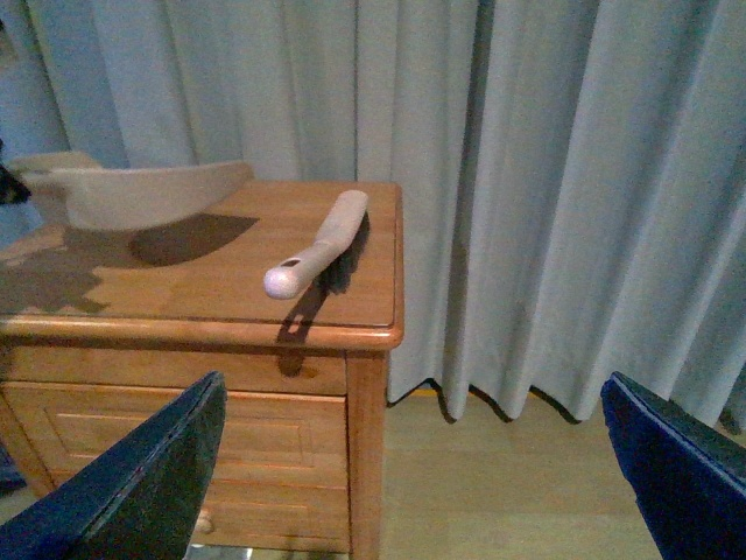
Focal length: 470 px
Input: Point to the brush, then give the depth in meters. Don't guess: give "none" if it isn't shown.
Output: column 315, row 247, 0.41 m
